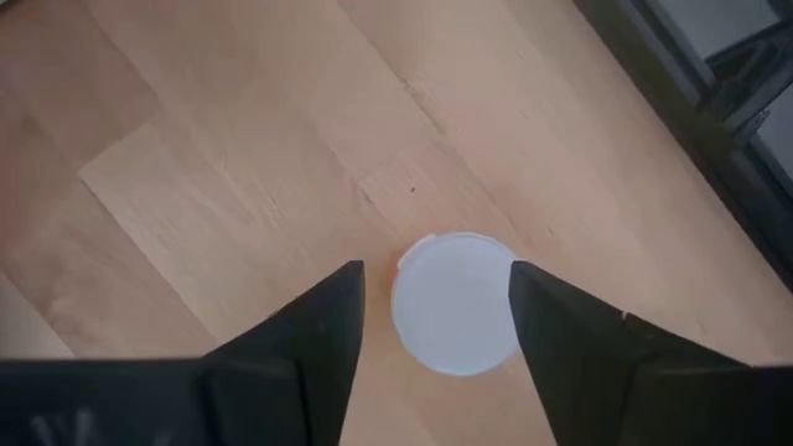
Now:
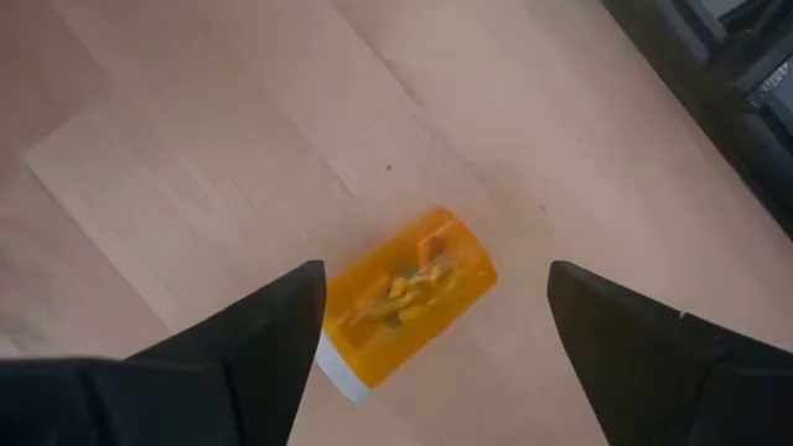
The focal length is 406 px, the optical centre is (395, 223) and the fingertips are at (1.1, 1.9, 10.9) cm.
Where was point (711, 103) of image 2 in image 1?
[701, 140]
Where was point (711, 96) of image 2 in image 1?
[702, 135]
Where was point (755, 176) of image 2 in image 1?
[741, 208]
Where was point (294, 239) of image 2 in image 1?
[325, 250]
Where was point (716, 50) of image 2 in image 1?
[706, 94]
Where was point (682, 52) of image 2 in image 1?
[676, 95]
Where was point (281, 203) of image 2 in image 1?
[314, 218]
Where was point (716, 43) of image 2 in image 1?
[705, 87]
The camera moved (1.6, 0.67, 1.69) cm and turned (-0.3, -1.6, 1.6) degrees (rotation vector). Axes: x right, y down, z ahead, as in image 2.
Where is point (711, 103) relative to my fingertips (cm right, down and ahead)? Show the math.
Same point in image 1: (701, 140)
Lens distortion: small
Corrected for the turn = (701, 140) rotated by (0.3, 1.6, -1.6) degrees = (717, 127)
Shift in y = 127 - 103 = 24 px
Pixels from centre = 127 - 223 = -96 px
Depth = (focal length * move down - pixels from centre * move ahead) / shift = (406 * 0.67 - (-96) * 1.69) / 24 = (272.02 - (-162.24)) / 24 = 434.26 / 24 = 18.1 cm
Right of the camera ≈ 14.3 cm
Down from the camera ≈ -5.4 cm
From the fingertips = (right, down, depth) - fingertips = (14.3, -5.4, 18.1) - (1.1, 1.9, 10.9) = (13.2, -7.3, 7.2) cm
Between the fingers? no
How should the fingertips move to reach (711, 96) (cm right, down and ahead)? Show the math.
Same point in image 1: (702, 135)
Lens distortion: small
Corrected for the turn = (702, 135) rotated by (0.3, 1.6, -1.6) degrees = (718, 122)
Shift in y = 122 - 96 = 26 px
Pixels from centre = 122 - 223 = -101 px
Depth = (focal length * move down - pixels from centre * move ahead) / shift = (406 * 0.67 - (-101) * 1.69) / 26 = (272.02 - (-170.69)) / 26 = 442.71 / 26 = 17.0 cm
Right of the camera ≈ 13.4 cm
Down from the camera ≈ -5.4 cm
From the fingertips = (right, down, depth) - fingertips = (13.4, -5.4, 17.0) - (1.1, 1.9, 10.9) = (12.3, -7.3, 6.1) cm
Between the fingers? no
